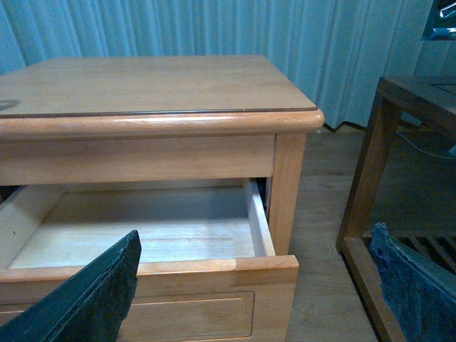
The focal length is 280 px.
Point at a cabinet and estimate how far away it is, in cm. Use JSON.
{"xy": [285, 185], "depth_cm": 37.7}
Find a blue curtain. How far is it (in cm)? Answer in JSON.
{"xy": [214, 29], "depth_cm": 128.5}
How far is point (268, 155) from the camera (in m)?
0.351
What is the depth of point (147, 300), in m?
0.262
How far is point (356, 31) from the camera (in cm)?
137.8
